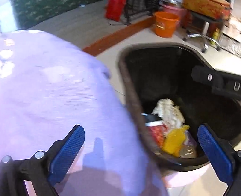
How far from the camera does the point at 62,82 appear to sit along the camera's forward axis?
0.188m

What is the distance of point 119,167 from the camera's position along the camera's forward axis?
0.136m

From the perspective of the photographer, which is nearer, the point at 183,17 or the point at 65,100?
the point at 65,100

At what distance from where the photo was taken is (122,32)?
141.2 centimetres

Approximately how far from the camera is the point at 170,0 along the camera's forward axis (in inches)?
63.53

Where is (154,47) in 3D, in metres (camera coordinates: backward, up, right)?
(-0.339, 0.130, 0.084)

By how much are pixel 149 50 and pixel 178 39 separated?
1455 millimetres

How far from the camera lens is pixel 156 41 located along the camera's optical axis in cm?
148.6

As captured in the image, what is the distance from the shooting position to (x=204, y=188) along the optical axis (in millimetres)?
575

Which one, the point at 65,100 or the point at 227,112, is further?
the point at 227,112

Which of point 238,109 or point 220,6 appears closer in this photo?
point 238,109

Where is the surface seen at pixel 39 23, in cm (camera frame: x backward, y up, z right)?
(-173.6, 110.5, -132.7)

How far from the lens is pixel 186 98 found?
15.88 inches

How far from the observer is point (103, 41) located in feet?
4.231

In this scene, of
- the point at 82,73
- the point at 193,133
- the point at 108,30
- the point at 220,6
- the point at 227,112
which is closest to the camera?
the point at 82,73

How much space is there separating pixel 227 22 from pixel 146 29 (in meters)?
1.061

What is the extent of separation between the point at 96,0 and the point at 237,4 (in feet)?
7.908

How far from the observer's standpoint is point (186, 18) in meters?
1.630

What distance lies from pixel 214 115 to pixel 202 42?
1629 millimetres

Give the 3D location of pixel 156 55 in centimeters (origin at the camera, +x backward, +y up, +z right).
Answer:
(-35.4, 11.3, 9.5)

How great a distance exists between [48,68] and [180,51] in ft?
1.064

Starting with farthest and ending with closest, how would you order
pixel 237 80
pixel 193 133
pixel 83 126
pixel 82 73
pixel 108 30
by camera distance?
1. pixel 108 30
2. pixel 193 133
3. pixel 82 73
4. pixel 83 126
5. pixel 237 80

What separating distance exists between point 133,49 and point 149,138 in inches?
8.84
